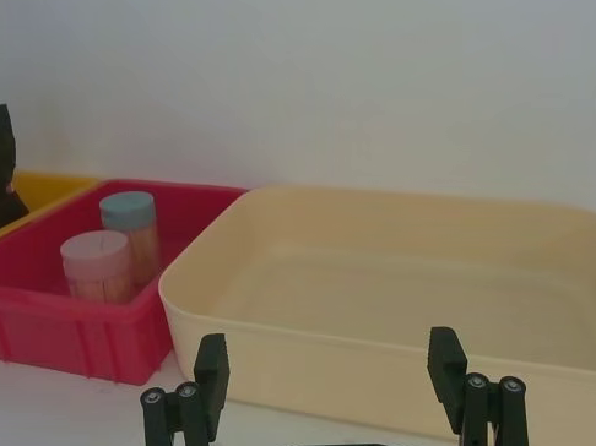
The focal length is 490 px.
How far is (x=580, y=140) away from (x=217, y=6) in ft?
1.194

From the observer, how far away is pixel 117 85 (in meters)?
0.528

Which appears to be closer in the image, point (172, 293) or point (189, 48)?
point (172, 293)

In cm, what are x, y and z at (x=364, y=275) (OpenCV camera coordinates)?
(6.8, 5.3, 49.3)

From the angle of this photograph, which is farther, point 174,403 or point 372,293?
point 372,293

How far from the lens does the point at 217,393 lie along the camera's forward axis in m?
0.149

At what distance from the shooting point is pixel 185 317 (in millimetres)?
301

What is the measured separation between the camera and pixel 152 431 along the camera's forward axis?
0.433ft

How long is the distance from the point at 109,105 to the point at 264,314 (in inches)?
11.64

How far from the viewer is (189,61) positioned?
499 mm

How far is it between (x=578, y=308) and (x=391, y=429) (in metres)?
0.242

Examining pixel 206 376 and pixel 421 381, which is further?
pixel 421 381

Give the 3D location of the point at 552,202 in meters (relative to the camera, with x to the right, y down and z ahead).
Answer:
(0.247, -0.020, 0.464)

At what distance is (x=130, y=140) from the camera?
54.9 cm

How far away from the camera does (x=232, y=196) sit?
52.3cm

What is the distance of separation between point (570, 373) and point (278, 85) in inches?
14.20

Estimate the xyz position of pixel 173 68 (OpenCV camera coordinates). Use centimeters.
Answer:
(-12.9, -16.0, 50.5)

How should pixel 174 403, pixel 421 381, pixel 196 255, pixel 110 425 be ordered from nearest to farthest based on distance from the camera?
pixel 174 403 < pixel 421 381 < pixel 110 425 < pixel 196 255

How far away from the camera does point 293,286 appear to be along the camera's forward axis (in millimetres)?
475

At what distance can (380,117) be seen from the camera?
0.475m

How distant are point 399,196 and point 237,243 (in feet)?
0.554

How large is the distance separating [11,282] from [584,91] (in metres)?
0.532

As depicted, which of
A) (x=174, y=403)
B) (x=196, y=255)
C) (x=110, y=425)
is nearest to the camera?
(x=174, y=403)
